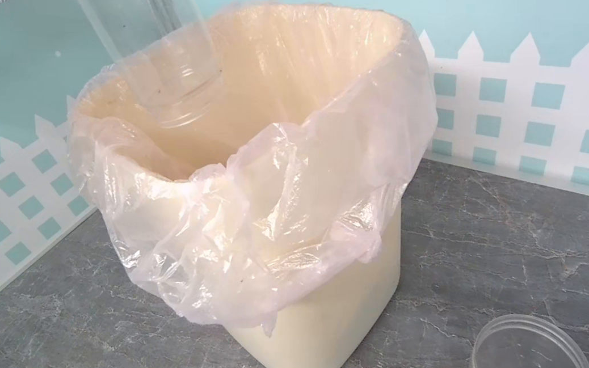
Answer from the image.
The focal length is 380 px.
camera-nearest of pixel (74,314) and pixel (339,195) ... pixel (339,195)
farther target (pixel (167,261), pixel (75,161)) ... pixel (75,161)
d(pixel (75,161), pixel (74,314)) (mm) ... 332
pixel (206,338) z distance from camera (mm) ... 431
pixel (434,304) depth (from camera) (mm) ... 400
